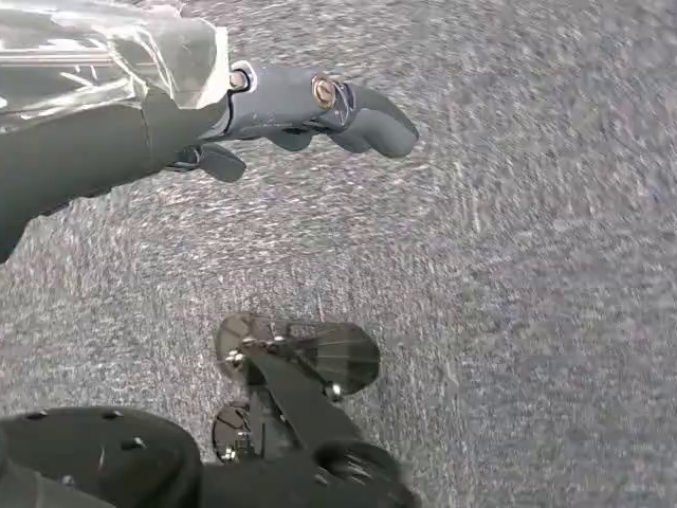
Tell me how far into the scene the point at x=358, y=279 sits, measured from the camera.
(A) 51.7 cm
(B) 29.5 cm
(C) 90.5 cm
(A) 51.7 cm
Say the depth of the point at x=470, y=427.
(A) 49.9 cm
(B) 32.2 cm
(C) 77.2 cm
(A) 49.9 cm
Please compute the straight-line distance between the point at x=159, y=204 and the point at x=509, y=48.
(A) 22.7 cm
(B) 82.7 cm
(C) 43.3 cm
(C) 43.3 cm
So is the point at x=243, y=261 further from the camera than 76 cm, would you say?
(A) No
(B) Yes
(A) No
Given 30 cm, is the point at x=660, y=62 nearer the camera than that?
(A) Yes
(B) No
(B) No
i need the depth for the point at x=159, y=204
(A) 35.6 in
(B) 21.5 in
(B) 21.5 in
